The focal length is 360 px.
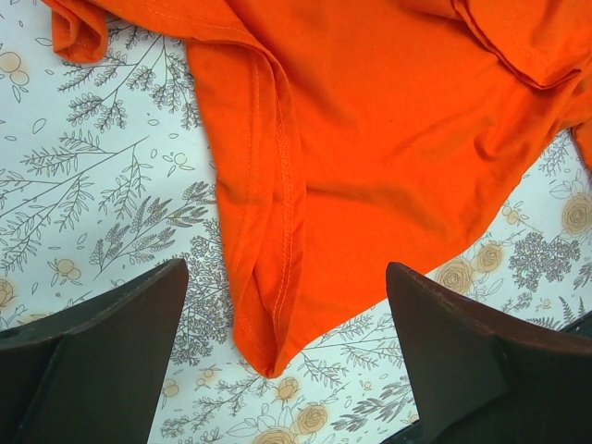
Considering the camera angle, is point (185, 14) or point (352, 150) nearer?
point (185, 14)

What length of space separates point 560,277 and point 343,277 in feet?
0.76

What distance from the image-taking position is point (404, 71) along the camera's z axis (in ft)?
0.90

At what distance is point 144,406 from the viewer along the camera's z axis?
0.358ft

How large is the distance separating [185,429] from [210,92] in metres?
0.26

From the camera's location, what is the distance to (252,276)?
274mm

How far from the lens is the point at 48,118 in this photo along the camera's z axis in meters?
0.23

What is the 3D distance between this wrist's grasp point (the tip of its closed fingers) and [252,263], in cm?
11.2

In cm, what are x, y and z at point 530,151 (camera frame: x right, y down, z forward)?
(20.1, -6.1, 29.8)

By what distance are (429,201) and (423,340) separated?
209 millimetres

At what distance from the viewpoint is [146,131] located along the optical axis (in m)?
0.24

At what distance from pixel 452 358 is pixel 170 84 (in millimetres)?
231

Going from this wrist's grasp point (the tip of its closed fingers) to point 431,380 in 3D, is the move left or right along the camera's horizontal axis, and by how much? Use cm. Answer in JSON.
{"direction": "right", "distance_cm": 4.2}

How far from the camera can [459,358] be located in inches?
3.39

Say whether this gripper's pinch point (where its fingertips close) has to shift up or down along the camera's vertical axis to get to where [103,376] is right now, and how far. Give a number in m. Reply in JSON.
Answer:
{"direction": "down", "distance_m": 0.017}

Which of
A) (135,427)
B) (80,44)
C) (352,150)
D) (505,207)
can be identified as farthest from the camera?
(505,207)

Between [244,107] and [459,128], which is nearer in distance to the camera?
[244,107]

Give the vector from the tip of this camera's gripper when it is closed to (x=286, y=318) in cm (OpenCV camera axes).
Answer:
(0.0, 4.9, 11.1)

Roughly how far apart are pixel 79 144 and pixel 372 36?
0.22 metres

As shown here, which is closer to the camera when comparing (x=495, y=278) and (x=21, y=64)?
(x=21, y=64)

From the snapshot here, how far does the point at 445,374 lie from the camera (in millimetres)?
94

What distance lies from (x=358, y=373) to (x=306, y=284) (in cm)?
10.0

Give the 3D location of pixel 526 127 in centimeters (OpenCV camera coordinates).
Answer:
(20.0, -8.3, 30.2)

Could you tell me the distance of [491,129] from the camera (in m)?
0.30

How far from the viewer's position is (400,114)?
0.922 ft

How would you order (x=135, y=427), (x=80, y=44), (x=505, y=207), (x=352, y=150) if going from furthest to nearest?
(x=505, y=207), (x=352, y=150), (x=80, y=44), (x=135, y=427)

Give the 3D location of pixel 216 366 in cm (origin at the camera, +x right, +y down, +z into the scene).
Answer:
(-5.6, 11.0, 28.2)
